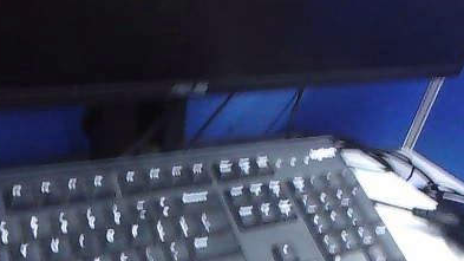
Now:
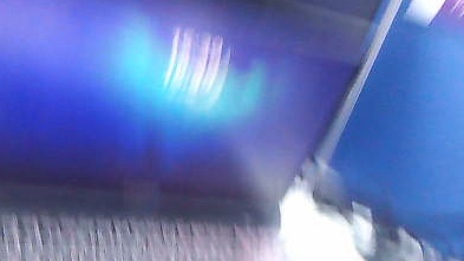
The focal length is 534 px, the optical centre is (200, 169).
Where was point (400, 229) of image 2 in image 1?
out of view
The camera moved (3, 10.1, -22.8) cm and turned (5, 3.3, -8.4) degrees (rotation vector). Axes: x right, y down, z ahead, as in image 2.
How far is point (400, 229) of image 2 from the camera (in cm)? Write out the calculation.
Match in image 1: out of view, so can't triangulate
Depth by eye ≈ 75.7 cm
